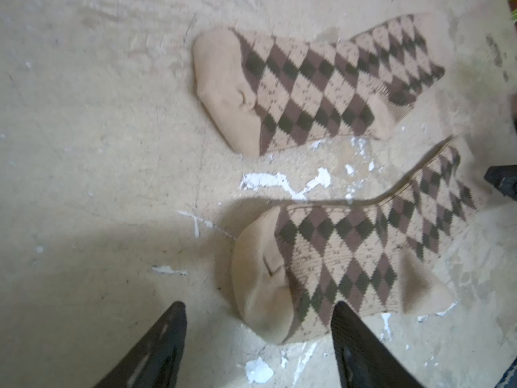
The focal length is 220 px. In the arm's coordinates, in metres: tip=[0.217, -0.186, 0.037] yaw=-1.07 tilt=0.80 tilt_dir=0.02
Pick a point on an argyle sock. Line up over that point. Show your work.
Argyle sock: pixel (316, 256)
Spot straight below the gripper: (245, 305)
Gap right in the image ≈ 0.048 m
Gap up in the image ≈ 0.021 m
Image right, in the arm's axes = (cos(yaw), sin(yaw)) = (cos(-1.07), sin(-1.07)) = (0.480, -0.877)
Image up, in the arm's axes = (-sin(yaw), cos(yaw)) = (0.877, 0.480)
Move = gap right × image right + gap up × image up = 0.048 × (0.480, -0.877) + 0.021 × (0.877, 0.480) = (0.041, -0.032) m
Goal = tip + move = (0.217, -0.186) + (0.041, -0.032) = (0.258, -0.218) m
Length of the move = √(0.041² + (-0.032)²) = 0.052 m
Lined up before the move (within 0.02 m)? 0.052 ≥ 0.02, so no
